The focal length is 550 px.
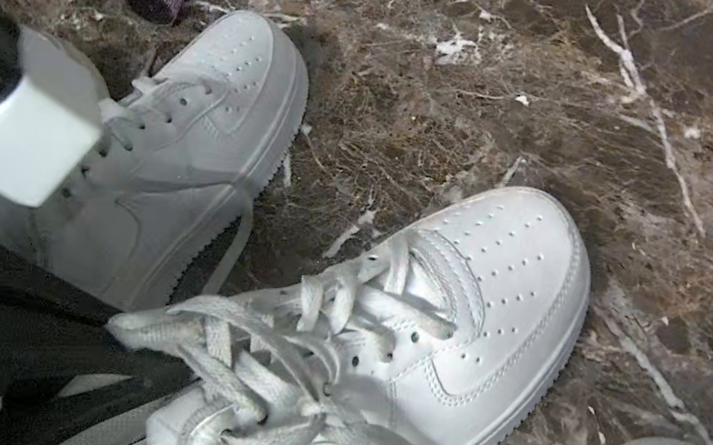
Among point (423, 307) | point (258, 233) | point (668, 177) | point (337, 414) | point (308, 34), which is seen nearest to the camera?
point (337, 414)

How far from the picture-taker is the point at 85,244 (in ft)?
0.827

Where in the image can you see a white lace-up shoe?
(436,340)

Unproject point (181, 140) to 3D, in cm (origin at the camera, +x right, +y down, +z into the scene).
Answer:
(-8.7, -3.9, 29.5)

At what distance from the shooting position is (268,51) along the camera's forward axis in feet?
1.110

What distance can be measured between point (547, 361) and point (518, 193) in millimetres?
73

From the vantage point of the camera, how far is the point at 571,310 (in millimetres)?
236

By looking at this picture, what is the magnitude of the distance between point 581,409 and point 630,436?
0.024 meters

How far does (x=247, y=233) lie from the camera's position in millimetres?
341

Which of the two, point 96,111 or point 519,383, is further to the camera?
point 519,383

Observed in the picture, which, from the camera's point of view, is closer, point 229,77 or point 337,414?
point 337,414

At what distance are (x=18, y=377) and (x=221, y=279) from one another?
0.531 ft

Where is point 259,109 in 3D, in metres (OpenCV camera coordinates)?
(-0.054, -0.061, 0.327)

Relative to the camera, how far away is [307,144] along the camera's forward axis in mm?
362

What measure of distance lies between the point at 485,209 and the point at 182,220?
160 mm

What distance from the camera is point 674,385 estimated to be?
24.7 cm

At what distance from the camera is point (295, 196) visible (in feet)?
1.138

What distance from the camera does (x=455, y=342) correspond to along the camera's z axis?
21.9 centimetres
